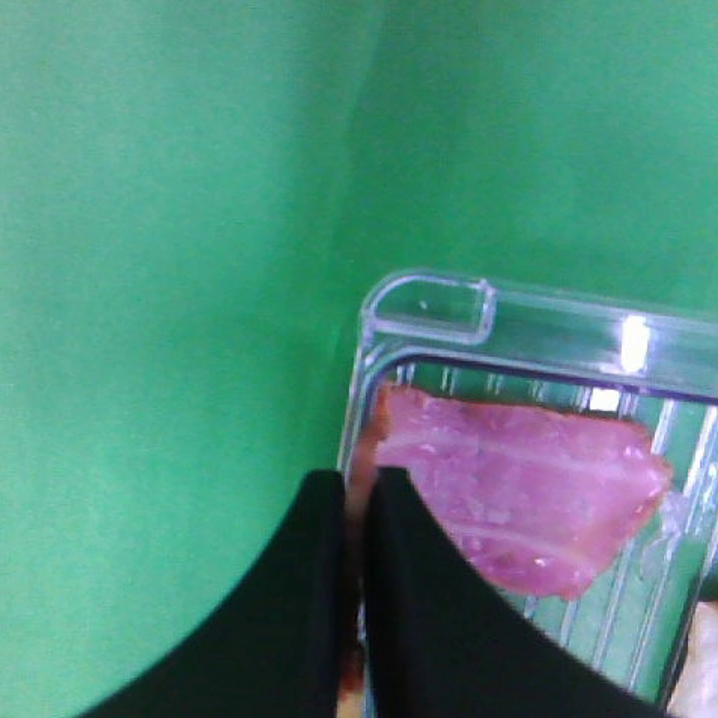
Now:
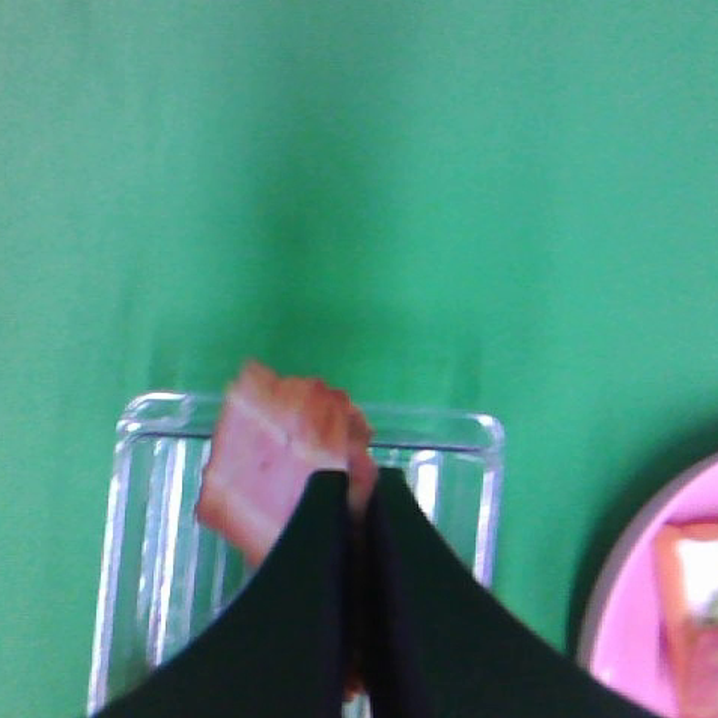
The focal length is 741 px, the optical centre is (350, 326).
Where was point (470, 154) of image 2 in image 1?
out of view
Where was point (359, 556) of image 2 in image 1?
on the gripper
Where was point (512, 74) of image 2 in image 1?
out of view
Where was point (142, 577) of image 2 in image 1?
hidden
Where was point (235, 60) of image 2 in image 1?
out of view
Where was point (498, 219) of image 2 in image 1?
out of view
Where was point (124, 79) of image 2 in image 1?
out of view
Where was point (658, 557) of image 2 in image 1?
out of view
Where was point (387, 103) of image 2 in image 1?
out of view
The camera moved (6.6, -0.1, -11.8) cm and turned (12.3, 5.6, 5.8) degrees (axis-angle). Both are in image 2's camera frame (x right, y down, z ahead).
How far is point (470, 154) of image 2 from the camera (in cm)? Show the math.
Same point in image 1: out of view, so can't triangulate
Estimated depth ≈ 30.8 cm
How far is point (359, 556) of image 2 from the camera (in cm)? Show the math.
Same point in image 1: it moves with the camera, so can't triangulate
Estimated depth ≈ 10.5 cm
